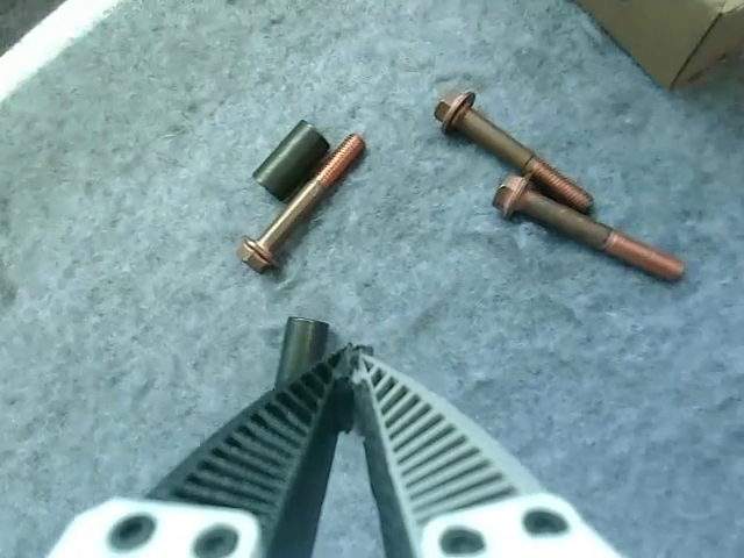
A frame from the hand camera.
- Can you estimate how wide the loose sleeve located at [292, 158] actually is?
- approximately 2.0 cm
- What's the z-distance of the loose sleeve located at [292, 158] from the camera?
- approximately 23.0 cm
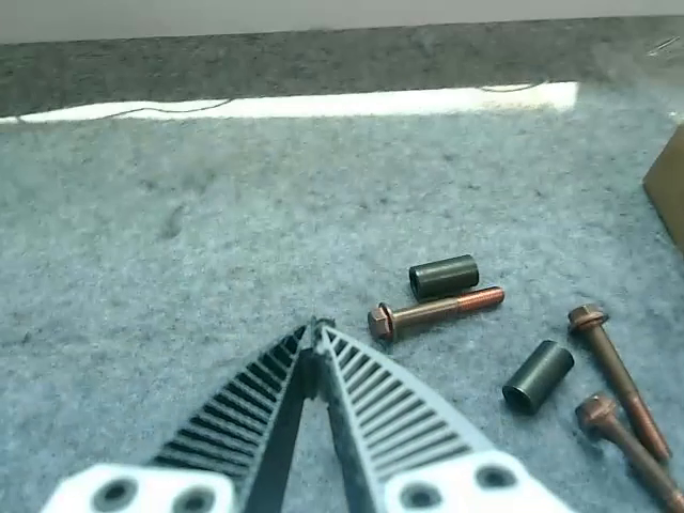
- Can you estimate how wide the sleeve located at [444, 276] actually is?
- approximately 2.0 cm
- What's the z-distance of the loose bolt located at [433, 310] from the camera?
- approximately 25.0 cm
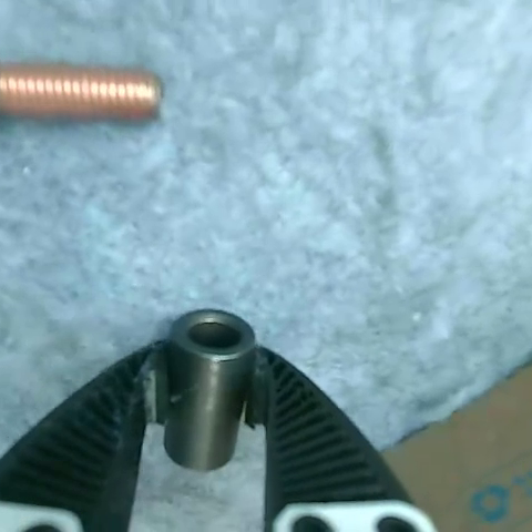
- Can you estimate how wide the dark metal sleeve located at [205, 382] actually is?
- approximately 1.7 cm
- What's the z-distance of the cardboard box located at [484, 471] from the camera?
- approximately 10.6 cm
